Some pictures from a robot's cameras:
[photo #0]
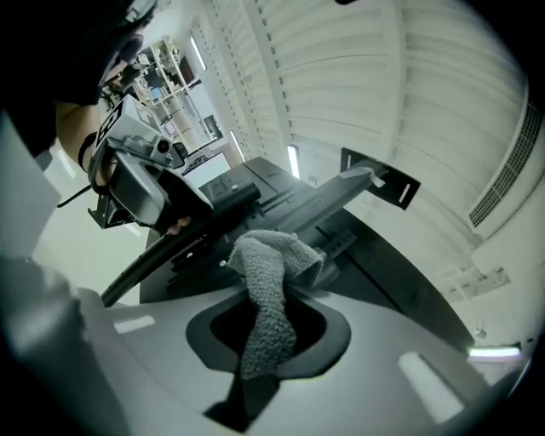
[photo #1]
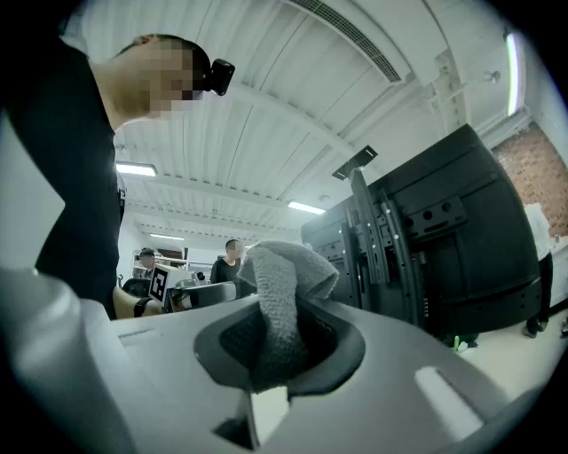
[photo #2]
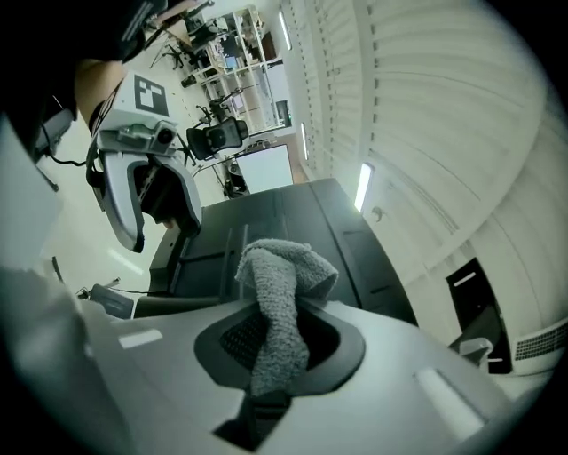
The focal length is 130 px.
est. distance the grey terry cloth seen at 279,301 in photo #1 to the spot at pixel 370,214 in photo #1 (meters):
0.5
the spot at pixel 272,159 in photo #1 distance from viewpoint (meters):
1.9
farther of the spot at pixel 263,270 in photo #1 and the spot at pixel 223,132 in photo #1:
spot at pixel 223,132 in photo #1
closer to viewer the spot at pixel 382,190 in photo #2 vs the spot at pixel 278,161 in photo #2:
spot at pixel 382,190 in photo #2
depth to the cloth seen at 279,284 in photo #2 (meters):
0.1
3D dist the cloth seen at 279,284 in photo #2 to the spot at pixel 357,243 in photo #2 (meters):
0.3
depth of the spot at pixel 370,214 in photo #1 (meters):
0.5
